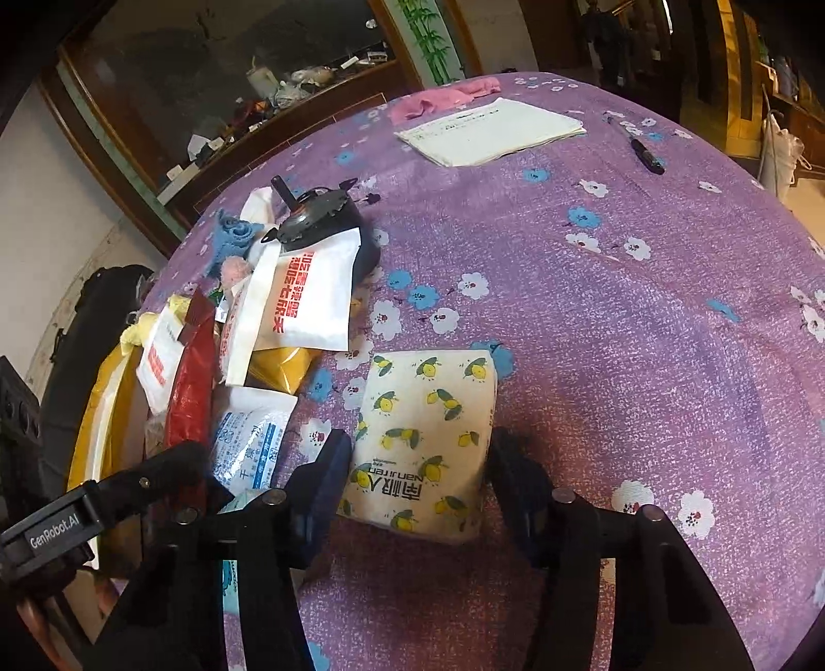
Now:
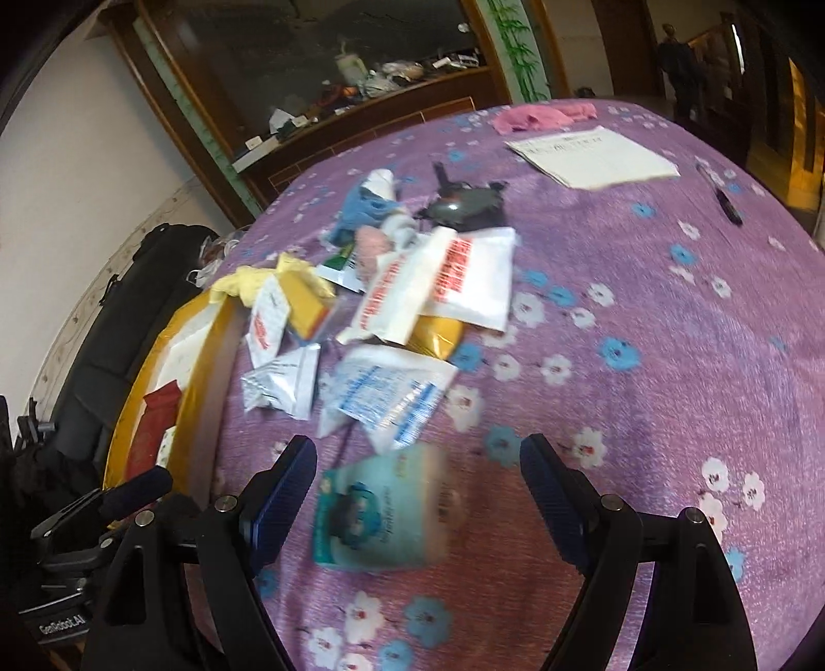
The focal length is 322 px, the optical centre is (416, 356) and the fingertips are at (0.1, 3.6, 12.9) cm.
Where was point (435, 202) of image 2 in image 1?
[287, 218]
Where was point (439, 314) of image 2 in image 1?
[281, 345]
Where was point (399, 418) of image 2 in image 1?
[249, 468]
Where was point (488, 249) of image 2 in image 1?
[331, 259]
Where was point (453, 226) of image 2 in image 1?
[291, 243]
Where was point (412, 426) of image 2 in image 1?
[263, 473]
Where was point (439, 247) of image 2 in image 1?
[269, 271]
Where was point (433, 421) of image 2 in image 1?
[289, 463]
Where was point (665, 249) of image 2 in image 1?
[562, 215]
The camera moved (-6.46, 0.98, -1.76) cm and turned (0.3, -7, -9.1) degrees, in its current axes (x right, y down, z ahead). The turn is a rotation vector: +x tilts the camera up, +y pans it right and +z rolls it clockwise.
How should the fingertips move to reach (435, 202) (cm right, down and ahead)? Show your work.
In image 1: (287, 218)
Lens distortion: too large to triangulate
Estimated depth ≈ 22.3 cm
Right of the camera ≈ 1.5 cm
Down from the camera ≈ -11.6 cm
Offset = (right, down, depth) - fingertips = (1.5, -11.6, 22.3) - (0.1, 3.6, 12.9) = (1.4, -15.2, 9.4) cm
Is that point where the fingertips would close? no
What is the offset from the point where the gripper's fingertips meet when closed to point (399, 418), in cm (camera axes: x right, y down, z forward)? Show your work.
In image 1: (249, 468)
Lens distortion: too large to triangulate
Estimated depth ≈ 17.1 cm
Right of the camera = (x - centre x) * depth / focal length = (399 - 416) * 17.1 / 322 = -0.9 cm
Down from the camera = (y - centre y) * depth / focal length = (418 - 356) * 17.1 / 322 = 3.3 cm
Offset = (right, down, depth) - fingertips = (-0.9, 3.3, 17.1) - (0.1, 3.6, 12.9) = (-1.0, -0.3, 4.2) cm
Is that point where the fingertips would close? no
